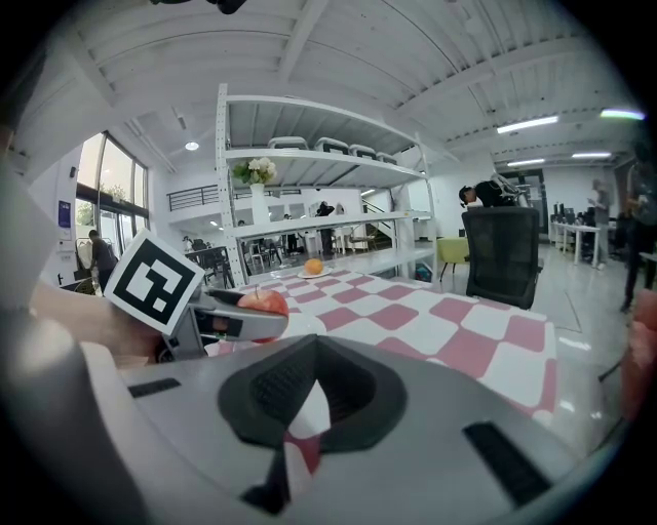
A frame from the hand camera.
depth gap point <189, 177> vs point <222, 215>: 365 cm
depth gap point <194, 193> vs the apple at <266, 300>: 429 cm
depth gap point <439, 287> vs point <395, 322>: 163 cm
depth gap point <462, 270> vs point <342, 167>: 118 cm
measured distance point <395, 322> to the apple at <266, 300>: 21 cm
3D dist point <189, 177> to point <342, 167>: 650 cm
